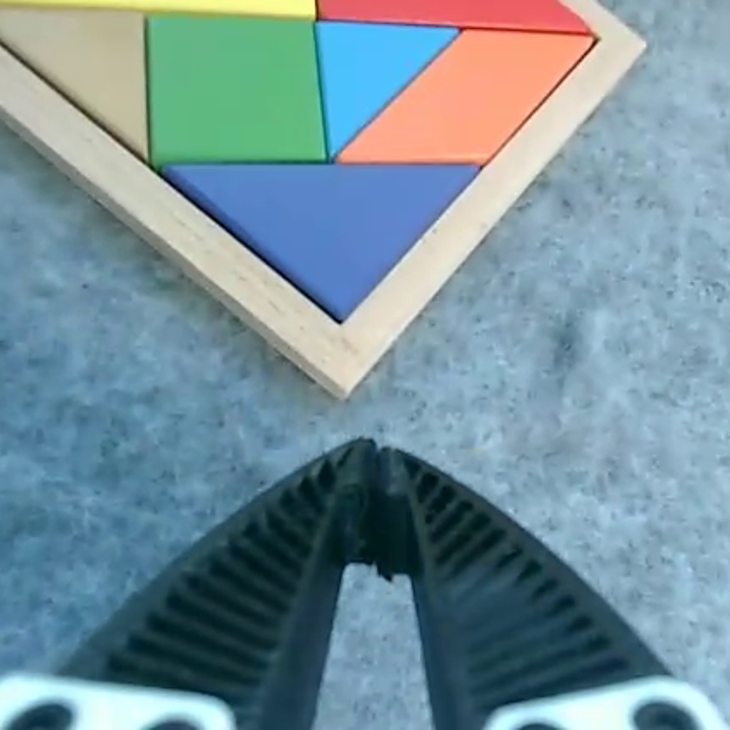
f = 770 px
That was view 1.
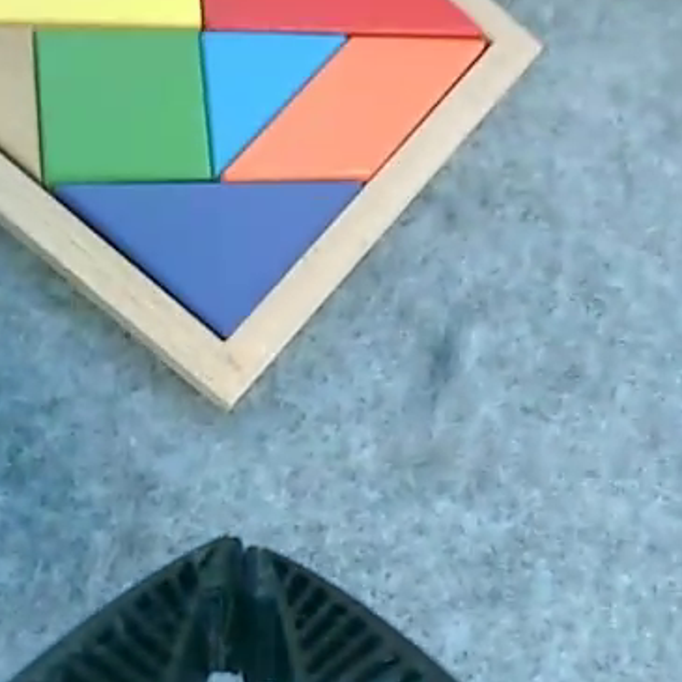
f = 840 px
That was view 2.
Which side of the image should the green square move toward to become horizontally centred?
Right.
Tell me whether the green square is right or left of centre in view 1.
Left.
